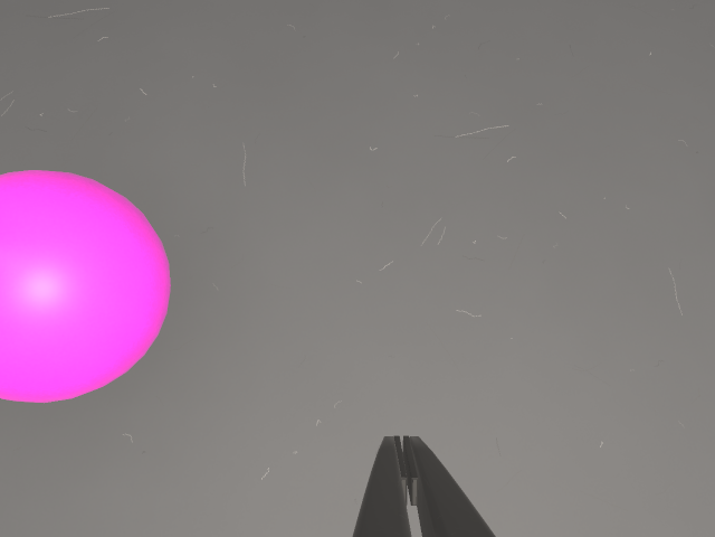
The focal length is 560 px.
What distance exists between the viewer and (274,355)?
196 mm

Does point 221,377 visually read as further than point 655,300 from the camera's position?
No

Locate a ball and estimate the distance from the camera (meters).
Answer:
(74,285), 0.137 meters

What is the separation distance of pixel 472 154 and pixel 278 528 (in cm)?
15.7

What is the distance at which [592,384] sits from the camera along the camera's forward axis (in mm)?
203

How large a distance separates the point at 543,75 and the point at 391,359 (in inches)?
5.64

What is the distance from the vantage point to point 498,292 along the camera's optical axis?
211 mm

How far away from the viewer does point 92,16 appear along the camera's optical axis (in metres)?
0.233

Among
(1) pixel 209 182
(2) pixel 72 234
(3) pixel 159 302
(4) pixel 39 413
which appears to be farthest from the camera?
(1) pixel 209 182

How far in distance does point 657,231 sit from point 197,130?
0.620 feet

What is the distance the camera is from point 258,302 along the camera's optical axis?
0.201 meters

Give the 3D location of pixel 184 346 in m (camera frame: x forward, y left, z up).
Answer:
(0.194, 0.060, -0.027)

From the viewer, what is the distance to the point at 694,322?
0.214m

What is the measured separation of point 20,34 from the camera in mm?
227

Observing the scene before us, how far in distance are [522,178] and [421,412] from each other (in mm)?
103

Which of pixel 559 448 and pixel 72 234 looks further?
pixel 559 448

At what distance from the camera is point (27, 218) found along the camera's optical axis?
13.6 cm

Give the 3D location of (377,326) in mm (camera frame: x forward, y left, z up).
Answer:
(202, -7, -21)
